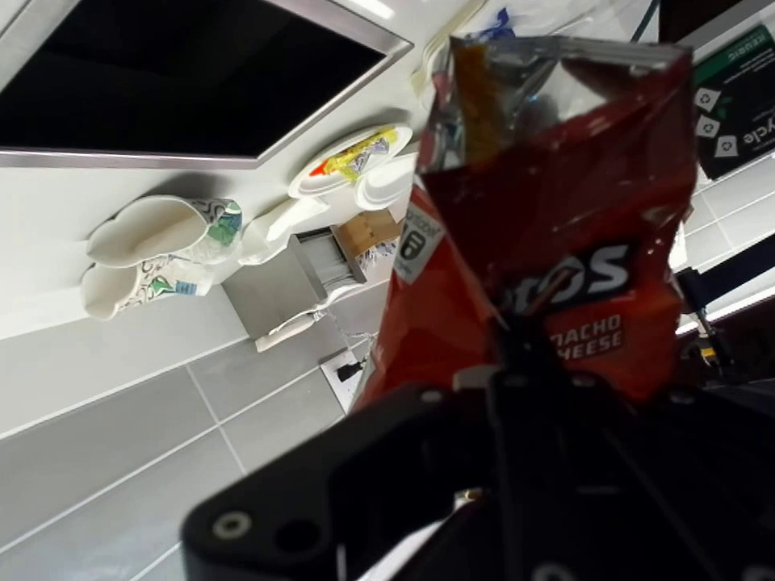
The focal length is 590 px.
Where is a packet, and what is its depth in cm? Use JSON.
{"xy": [559, 160], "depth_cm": 13.8}
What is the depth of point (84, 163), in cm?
38.4
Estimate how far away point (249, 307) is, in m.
0.940
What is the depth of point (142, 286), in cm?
57.7
